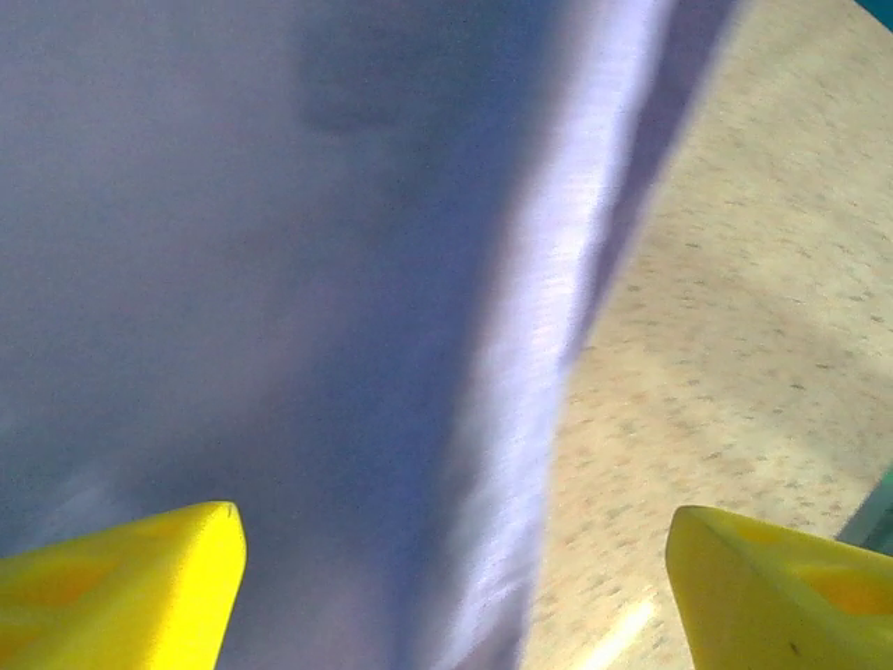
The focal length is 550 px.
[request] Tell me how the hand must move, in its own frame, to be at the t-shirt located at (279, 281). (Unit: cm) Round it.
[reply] Left 8cm, down 2cm and forward 17cm.
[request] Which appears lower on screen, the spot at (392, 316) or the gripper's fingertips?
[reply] The gripper's fingertips.
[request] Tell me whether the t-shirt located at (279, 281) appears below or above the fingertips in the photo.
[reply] Above.
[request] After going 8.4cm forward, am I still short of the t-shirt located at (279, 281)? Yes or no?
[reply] Yes.
